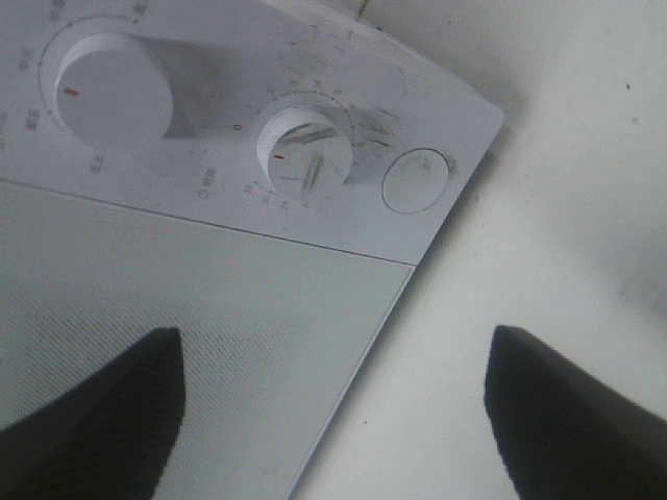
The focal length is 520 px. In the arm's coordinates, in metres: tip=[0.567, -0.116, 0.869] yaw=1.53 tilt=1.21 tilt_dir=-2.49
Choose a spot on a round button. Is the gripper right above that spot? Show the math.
Round button: at (415, 181)
Spot straight below the gripper: (650, 401)
Error right in the picture ≈ -0.058 m
Error up in the picture ≈ 0.104 m
Picture right, in the arm's axes = (cos(yaw), sin(yaw)) = (cos(1.53), sin(1.53)) = (0.041, 0.999)
Picture up, in the arm's axes = (-sin(yaw), cos(yaw)) = (-0.999, 0.041)
Move = error right * picture right + error up * picture up = -0.058 * (0.041, 0.999) + 0.104 * (-0.999, 0.041) = (-0.106, -0.054) m
Goal = tip + move = (0.567, -0.116) + (-0.106, -0.054) = (0.461, -0.170) m
Distance to move = sqrt((-0.106)^2 + (-0.054)^2) = 0.119 m
Lined up (within 0.02 m)? 0.119 >= 0.02, so no
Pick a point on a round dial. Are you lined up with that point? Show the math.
Round dial: at (304, 151)
Spot straight below the gripper: (650, 401)
Error right in the picture ≈ -0.047 m
Error up in the picture ≈ 0.091 m
Picture right, in the arm's axes = (cos(yaw), sin(yaw)) = (cos(1.53), sin(1.53)) = (0.041, 0.999)
Picture up, in the arm's axes = (-sin(yaw), cos(yaw)) = (-0.999, 0.041)
Move = error right * picture right + error up * picture up = -0.047 * (0.041, 0.999) + 0.091 * (-0.999, 0.041) = (-0.093, -0.043) m
Goal = tip + move = (0.567, -0.116) + (-0.093, -0.043) = (0.474, -0.159) m
Distance to move = sqrt((-0.093)^2 + (-0.043)^2) = 0.102 m
Lined up (within 0.02 m)? 0.102 >= 0.02, so no
